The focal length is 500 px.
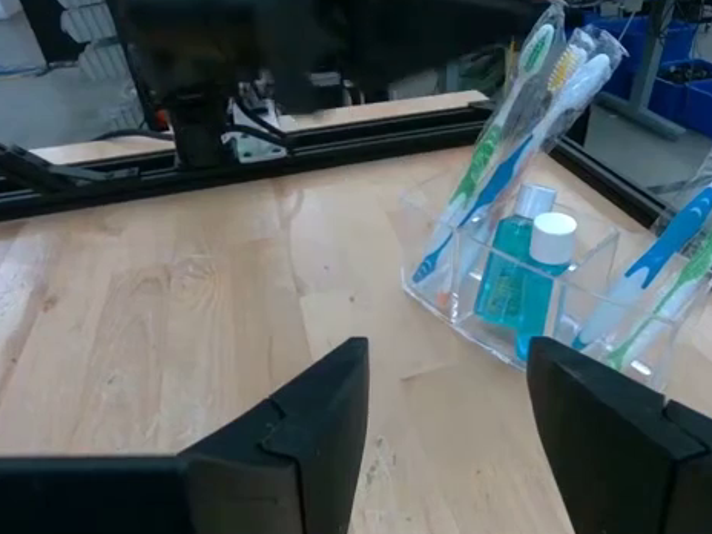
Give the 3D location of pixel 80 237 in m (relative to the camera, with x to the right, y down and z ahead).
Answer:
(-0.248, -0.027, 0.470)

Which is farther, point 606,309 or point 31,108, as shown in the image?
point 31,108

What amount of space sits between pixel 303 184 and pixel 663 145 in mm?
2646

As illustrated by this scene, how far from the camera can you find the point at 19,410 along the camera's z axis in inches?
12.33

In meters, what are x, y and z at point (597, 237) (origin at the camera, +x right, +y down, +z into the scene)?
(0.206, -0.025, 0.404)

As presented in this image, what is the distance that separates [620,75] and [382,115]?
2.802 meters

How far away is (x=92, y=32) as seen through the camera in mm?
2217

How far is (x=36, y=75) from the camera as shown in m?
3.763

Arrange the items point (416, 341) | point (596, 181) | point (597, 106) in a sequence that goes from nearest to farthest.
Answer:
point (416, 341)
point (596, 181)
point (597, 106)

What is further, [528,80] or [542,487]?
[528,80]

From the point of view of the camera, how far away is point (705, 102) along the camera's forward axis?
95.89 inches

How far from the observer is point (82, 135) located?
279.5 centimetres

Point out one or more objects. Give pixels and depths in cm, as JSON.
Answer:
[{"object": "teal white-capped bottle", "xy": [516, 284], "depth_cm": 28.2}]

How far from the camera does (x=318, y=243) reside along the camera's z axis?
1.423 feet

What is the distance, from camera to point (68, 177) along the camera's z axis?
0.503 metres

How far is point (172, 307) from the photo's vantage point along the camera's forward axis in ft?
1.244

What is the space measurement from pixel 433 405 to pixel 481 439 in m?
0.034

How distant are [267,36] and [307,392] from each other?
158 mm
